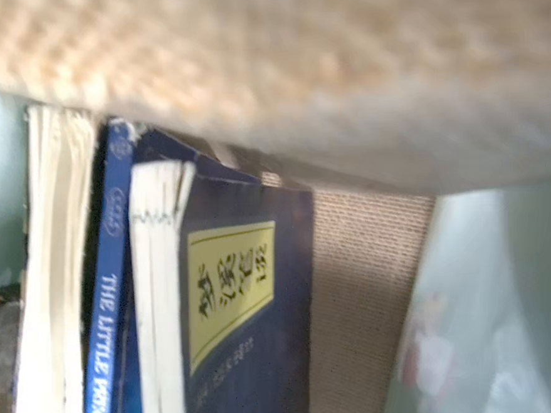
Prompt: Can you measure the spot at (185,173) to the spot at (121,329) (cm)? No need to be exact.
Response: roughly 3 cm

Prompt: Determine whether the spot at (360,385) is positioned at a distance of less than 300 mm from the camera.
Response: yes

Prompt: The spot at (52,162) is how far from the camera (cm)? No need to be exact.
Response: roughly 8 cm

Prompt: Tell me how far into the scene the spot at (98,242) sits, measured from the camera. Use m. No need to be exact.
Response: roughly 0.09 m

